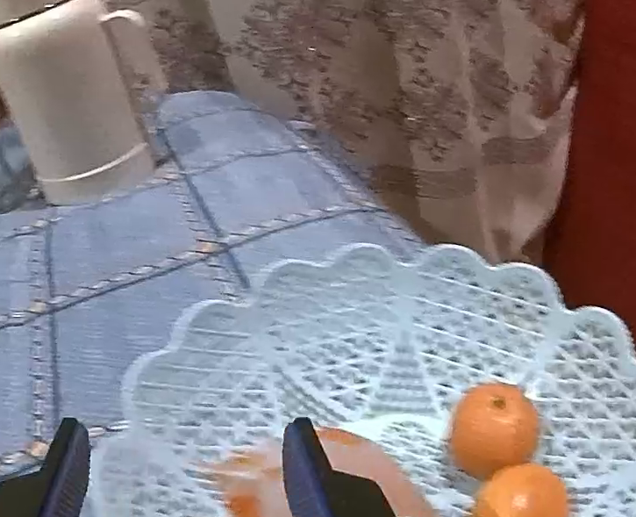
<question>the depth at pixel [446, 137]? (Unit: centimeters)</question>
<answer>Approx. 82.6 cm</answer>
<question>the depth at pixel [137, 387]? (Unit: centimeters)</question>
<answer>Approx. 19.2 cm</answer>
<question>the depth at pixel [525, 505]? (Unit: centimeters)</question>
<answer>Approx. 16.6 cm</answer>
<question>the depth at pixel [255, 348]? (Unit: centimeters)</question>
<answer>Approx. 23.7 cm</answer>
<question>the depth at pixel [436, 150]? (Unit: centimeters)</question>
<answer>Approx. 83.6 cm</answer>
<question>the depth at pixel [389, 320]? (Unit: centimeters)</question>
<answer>Approx. 25.5 cm</answer>
